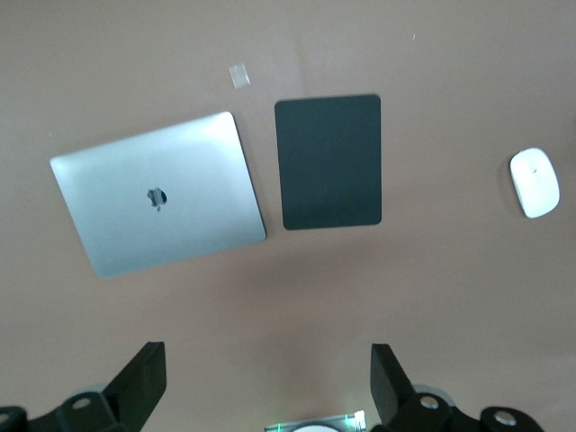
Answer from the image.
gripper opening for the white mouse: 6 centimeters
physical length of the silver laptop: 30 centimeters
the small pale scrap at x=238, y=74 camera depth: 52 centimeters
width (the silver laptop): 21 centimeters
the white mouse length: 11 centimeters
